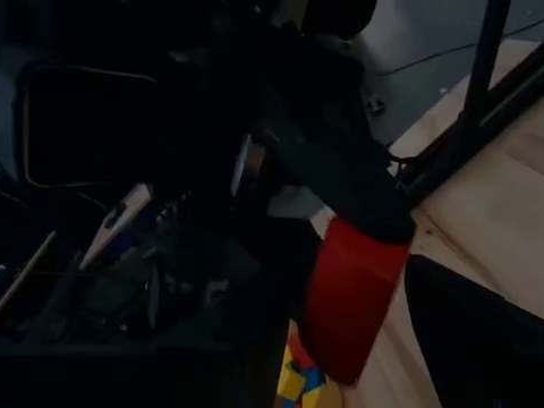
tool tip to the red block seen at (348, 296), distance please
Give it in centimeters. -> 3.1 centimeters.
